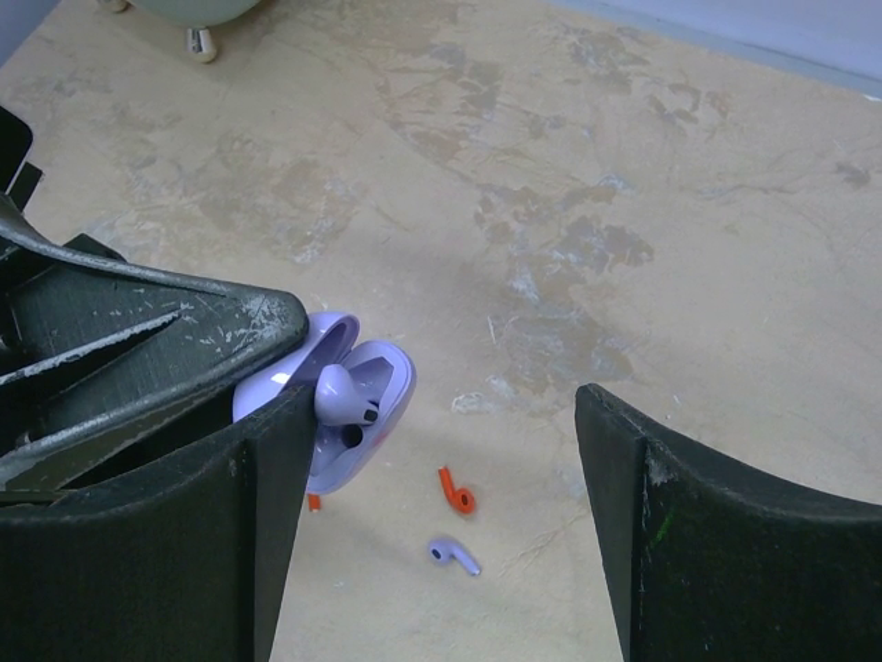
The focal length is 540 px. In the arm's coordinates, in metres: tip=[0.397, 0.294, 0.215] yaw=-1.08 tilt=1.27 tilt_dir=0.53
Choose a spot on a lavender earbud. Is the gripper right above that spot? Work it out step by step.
Lavender earbud: at (443, 548)
Going straight down, the gripper lands at: (489, 480)
Offset right in the picture: about -0.028 m
Offset up in the picture: about -0.040 m
Picture right, in the arm's axes = (cos(yaw), sin(yaw)) = (cos(-1.08), sin(-1.08)) = (0.471, -0.882)
Picture up, in the arm's axes = (-sin(yaw), cos(yaw)) = (0.882, 0.471)
Move = offset right * picture right + offset up * picture up = -0.028 * (0.471, -0.882) + (-0.040) * (0.882, 0.471) = (-0.048, 0.006) m
Target = tip + move = (0.397, 0.294) + (-0.048, 0.006) = (0.349, 0.300) m
Distance to move = sqrt((-0.048)^2 + 0.006^2) = 0.048 m
Lined up (within 0.02 m)? 0.048 >= 0.02, so no
